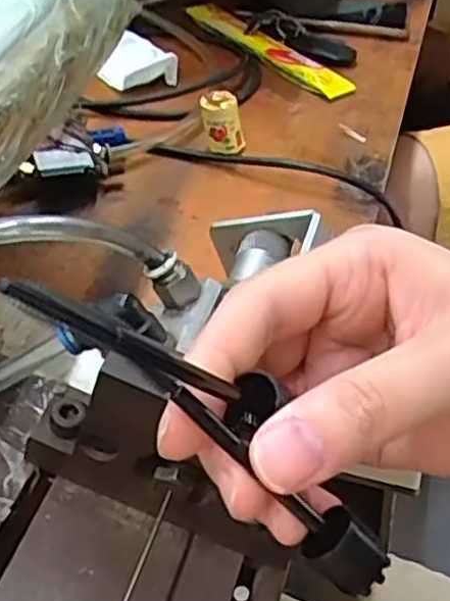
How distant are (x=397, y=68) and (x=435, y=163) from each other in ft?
0.309

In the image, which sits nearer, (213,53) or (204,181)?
(204,181)

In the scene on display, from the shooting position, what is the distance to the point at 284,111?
0.582 meters

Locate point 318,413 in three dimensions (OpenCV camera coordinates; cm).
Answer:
(2.1, 2.5, 16.1)

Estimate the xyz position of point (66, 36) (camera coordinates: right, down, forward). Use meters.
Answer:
(-0.068, -0.113, 0.321)

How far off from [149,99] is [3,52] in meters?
0.294

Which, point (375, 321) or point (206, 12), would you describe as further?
point (206, 12)

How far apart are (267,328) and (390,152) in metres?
0.395

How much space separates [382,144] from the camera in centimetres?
54.7

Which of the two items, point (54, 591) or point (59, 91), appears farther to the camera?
point (59, 91)

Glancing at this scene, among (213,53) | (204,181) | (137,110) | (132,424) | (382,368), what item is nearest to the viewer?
(382,368)

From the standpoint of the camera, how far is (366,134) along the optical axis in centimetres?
55.8

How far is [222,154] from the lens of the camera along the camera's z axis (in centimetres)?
52.1

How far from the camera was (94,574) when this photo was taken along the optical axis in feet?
0.840

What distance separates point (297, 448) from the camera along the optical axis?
15.7 centimetres

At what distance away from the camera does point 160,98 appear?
0.580 m

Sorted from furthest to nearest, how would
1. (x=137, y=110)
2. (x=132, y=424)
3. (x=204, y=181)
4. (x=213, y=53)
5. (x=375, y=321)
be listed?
(x=213, y=53) → (x=137, y=110) → (x=204, y=181) → (x=132, y=424) → (x=375, y=321)

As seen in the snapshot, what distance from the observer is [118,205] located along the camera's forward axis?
1.566 ft

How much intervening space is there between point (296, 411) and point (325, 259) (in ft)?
0.151

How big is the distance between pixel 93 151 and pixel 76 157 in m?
0.019

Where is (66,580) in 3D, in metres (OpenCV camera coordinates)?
(-0.053, 0.095, 0.253)

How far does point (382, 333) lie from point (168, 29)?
532 millimetres

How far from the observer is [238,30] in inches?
26.59
